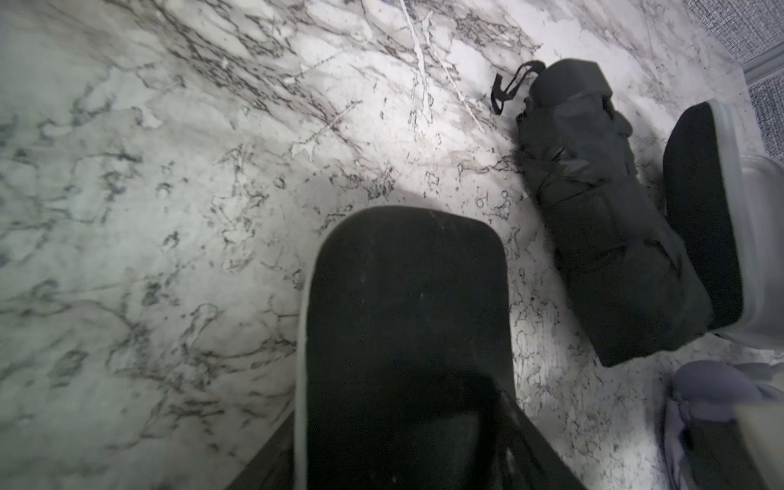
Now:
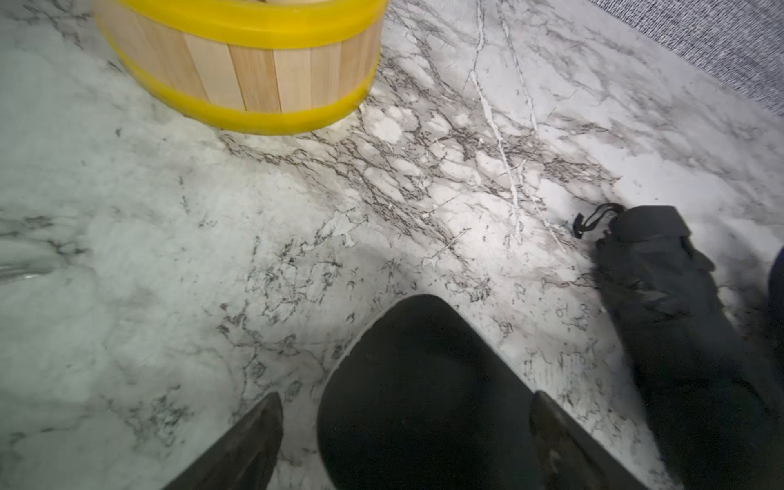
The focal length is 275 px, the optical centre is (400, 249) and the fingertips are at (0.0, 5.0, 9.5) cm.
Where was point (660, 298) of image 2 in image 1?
[582, 167]
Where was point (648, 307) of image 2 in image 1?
[570, 180]
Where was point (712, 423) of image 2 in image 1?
[625, 289]
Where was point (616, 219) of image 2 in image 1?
[537, 81]
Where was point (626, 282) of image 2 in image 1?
[548, 155]
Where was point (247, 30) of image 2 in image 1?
out of view
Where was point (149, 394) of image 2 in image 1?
out of view
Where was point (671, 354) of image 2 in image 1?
[593, 227]
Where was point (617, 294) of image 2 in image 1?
[539, 172]
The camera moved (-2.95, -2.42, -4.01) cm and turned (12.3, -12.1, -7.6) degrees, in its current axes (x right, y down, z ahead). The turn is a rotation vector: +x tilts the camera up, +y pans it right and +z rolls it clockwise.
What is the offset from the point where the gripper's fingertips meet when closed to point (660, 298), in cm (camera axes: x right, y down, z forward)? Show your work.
In image 1: (582, 167)
Lens distortion: small, but non-square pixels can throw off triangulation
Depth by eye ≈ 16.5 cm
Right of the camera ≈ 15.6 cm
Down from the camera ≈ 2.7 cm
Offset = (right, down, depth) - fingertips = (15.6, 2.7, 16.5) - (0.0, 5.0, 9.5) = (15.6, -2.3, 7.0) cm
Between the fingers? no
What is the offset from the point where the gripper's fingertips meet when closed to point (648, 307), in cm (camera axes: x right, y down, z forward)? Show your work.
In image 1: (570, 180)
Lens distortion: small, but non-square pixels can throw off triangulation
Depth by eye ≈ 16.7 cm
Right of the camera ≈ 15.1 cm
Down from the camera ≈ 3.3 cm
Offset = (right, down, depth) - fingertips = (15.1, 3.3, 16.7) - (0.0, 5.0, 9.5) = (15.1, -1.7, 7.2) cm
Between the fingers? no
